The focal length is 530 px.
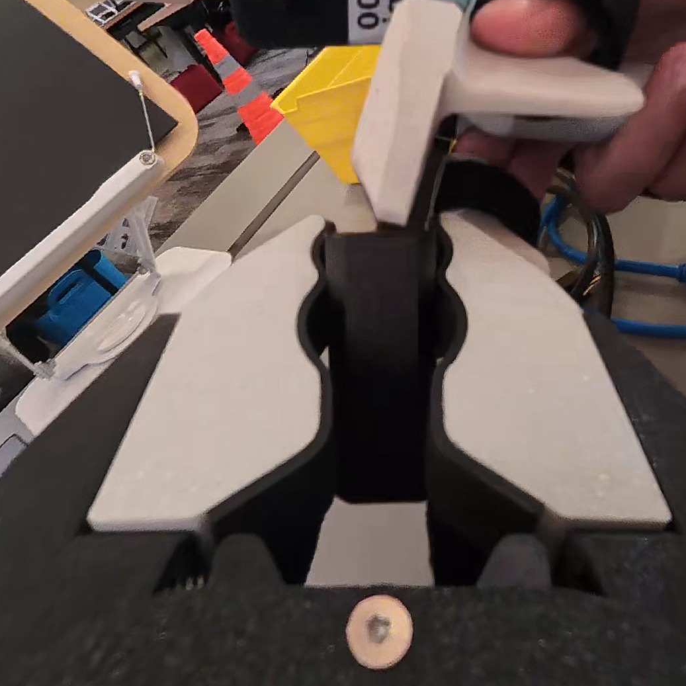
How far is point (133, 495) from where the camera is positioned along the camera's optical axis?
71mm

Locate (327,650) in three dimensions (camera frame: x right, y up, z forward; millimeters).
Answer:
(-1, -27, 53)

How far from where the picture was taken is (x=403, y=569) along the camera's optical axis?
0.249 m

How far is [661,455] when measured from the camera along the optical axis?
0.226ft

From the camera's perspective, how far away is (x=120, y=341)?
1.742 feet

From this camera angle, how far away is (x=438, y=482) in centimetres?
7.6

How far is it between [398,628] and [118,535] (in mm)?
34

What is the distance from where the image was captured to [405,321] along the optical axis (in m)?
0.096

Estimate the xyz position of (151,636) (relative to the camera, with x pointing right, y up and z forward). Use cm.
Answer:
(-1.7, -2.6, 5.5)

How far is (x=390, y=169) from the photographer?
0.316ft

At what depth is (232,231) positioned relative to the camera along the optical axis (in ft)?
1.923

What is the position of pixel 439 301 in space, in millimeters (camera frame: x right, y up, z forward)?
(19, 9, 101)

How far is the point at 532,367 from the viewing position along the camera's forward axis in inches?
3.22
